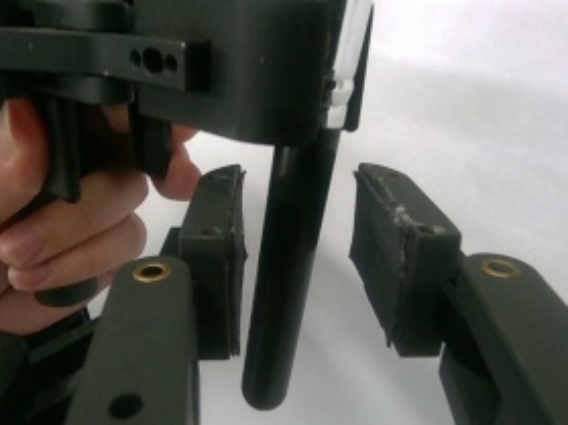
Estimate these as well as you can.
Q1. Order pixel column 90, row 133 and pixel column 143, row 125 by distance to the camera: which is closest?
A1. pixel column 143, row 125

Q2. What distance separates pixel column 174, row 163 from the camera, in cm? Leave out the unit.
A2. 14.0

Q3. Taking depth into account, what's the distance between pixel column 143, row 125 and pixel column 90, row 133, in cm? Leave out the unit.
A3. 3.7

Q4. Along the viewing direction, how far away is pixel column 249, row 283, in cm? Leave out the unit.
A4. 23.6

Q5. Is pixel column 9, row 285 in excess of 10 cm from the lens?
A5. yes

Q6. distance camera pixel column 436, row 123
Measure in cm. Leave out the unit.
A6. 21.3

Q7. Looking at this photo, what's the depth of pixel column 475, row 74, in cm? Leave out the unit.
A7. 21.4

